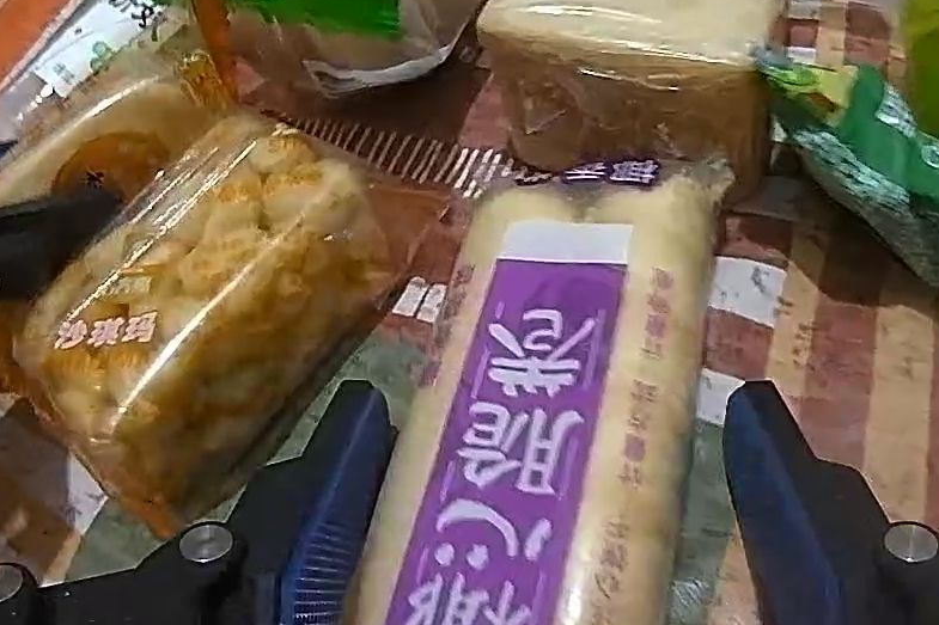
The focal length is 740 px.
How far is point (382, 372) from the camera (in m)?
0.133
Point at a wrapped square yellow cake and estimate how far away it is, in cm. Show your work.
Position in the image: (645, 14)
Edge pixels: (482, 12), (763, 47)
Apparent size = √((763 − 482)² + (47 − 12)²) = 283 px
Real size ≈ 5.3 cm
Depth = focal length × real size / apparent size = 740 × 5.3 / 283 = 13.9 cm
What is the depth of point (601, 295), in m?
0.113
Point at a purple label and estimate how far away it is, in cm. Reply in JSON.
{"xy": [536, 446], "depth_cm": 9.7}
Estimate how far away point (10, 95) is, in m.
0.157
